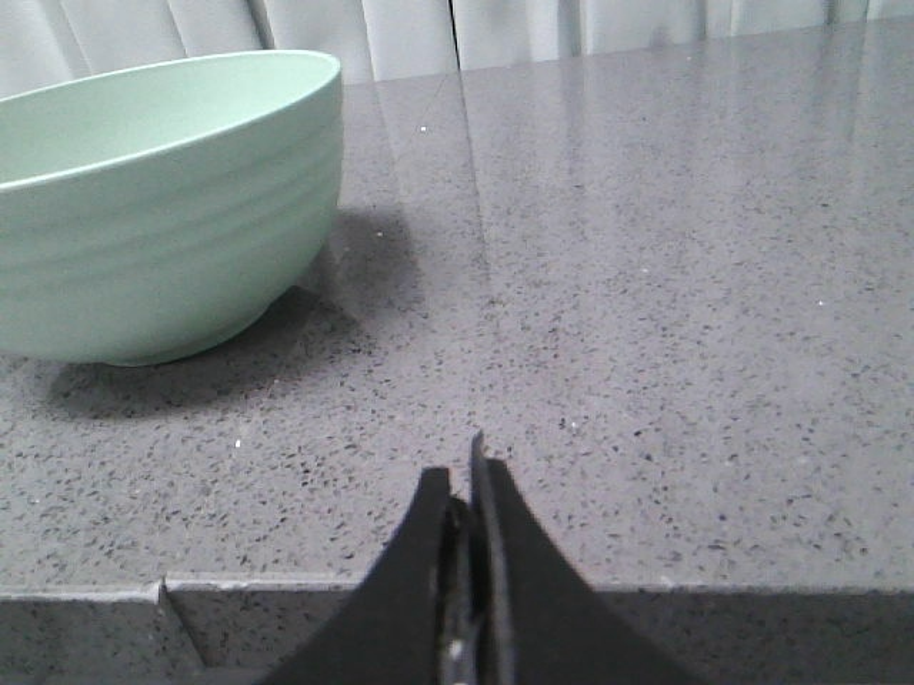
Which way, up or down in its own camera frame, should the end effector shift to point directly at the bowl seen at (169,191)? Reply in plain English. Up in the wrist-cam view.
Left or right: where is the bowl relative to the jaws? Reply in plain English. The answer is left.
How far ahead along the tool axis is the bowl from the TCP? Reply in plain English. 122mm forward.
